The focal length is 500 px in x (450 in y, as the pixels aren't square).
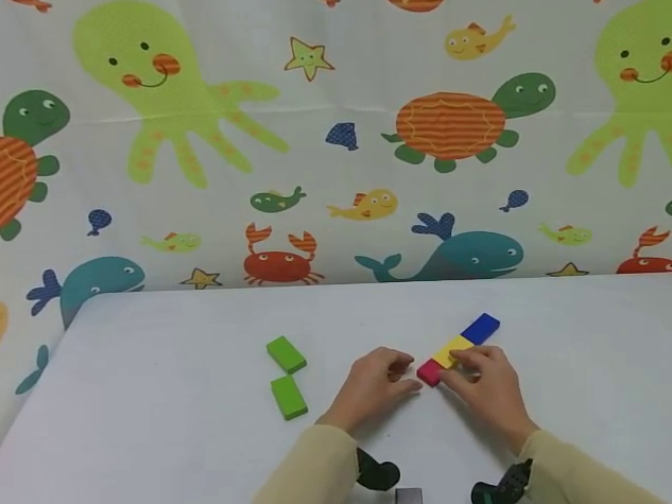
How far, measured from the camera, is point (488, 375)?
0.585 meters

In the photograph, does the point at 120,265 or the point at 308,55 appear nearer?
the point at 308,55

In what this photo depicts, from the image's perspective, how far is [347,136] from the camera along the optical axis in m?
0.713

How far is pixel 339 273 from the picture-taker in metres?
0.888

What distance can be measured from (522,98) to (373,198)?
0.876ft

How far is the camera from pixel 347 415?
0.543 meters

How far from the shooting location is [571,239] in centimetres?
76.7

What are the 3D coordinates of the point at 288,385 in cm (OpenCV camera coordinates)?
(-6.2, 20.0, 67.3)

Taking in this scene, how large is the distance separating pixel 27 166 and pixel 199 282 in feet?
1.042

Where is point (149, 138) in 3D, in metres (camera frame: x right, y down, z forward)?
(-0.253, -0.172, 0.711)

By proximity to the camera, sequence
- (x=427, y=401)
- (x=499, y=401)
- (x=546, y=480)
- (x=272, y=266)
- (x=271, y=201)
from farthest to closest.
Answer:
(x=272, y=266) → (x=271, y=201) → (x=427, y=401) → (x=499, y=401) → (x=546, y=480)

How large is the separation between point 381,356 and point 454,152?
33.7 cm

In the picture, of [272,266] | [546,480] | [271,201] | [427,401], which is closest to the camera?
[546,480]

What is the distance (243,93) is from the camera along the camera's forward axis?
676 millimetres

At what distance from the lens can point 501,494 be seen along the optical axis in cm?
48.2

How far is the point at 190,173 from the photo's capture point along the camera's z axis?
2.457 ft

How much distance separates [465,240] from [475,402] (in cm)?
32.6

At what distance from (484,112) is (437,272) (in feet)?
1.049

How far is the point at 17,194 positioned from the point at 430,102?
0.549m

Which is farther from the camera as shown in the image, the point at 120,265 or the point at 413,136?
the point at 120,265

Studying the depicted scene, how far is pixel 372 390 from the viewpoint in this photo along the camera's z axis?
57.5 cm

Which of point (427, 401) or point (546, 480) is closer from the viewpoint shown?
point (546, 480)

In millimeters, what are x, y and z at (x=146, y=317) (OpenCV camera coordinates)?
(-293, 115, 807)
